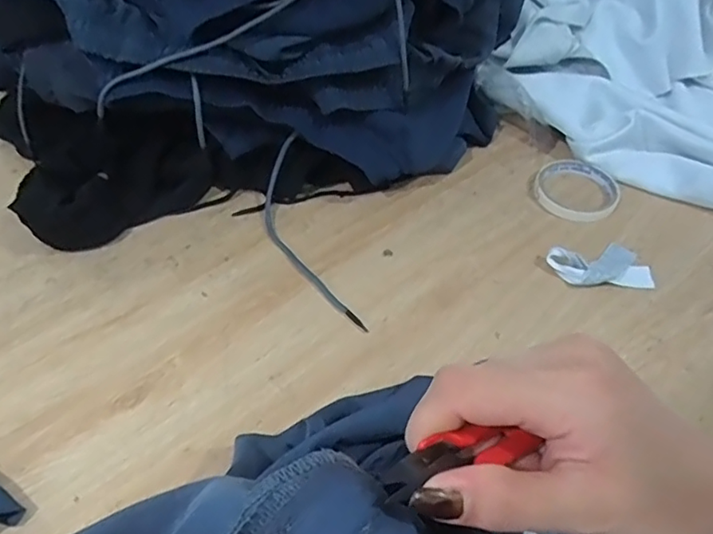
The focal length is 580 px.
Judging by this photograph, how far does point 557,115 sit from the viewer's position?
0.662 meters

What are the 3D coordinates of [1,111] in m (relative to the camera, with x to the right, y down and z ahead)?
(-0.398, -0.174, 0.650)

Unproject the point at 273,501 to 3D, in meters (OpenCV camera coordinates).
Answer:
(-0.025, 0.071, 0.175)

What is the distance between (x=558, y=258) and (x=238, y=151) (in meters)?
0.332

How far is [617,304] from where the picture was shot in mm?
538

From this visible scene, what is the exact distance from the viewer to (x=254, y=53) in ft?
1.732

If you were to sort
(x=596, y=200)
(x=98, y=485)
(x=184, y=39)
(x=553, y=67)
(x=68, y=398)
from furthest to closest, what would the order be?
(x=553, y=67) → (x=596, y=200) → (x=184, y=39) → (x=68, y=398) → (x=98, y=485)

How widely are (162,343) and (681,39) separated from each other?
0.746m

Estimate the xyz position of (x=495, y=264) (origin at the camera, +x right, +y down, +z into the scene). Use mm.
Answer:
(137, -3, 569)

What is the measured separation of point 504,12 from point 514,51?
0.050 m

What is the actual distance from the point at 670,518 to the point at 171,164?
53.5 centimetres

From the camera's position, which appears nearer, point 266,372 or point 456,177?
point 266,372

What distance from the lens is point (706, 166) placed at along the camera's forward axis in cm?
63.0

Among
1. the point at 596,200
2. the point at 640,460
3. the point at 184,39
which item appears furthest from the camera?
the point at 596,200

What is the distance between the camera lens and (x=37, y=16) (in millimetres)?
547

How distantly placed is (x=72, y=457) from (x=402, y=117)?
0.415 metres

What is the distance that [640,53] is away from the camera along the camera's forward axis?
74.8 cm

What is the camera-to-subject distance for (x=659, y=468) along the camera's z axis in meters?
0.185

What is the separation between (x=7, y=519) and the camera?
15.42 inches

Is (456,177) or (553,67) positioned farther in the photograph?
(553,67)

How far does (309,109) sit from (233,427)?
0.990ft

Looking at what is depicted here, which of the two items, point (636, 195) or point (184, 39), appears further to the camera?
point (636, 195)

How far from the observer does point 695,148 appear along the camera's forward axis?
647 millimetres
